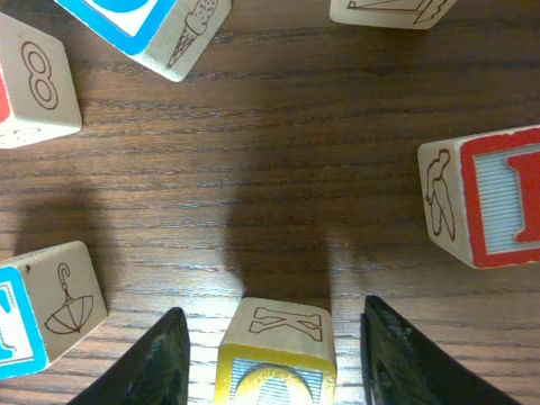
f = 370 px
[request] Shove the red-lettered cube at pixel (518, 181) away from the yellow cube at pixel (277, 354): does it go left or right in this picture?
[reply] right
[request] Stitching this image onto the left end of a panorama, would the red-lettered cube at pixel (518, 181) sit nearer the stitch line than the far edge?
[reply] yes
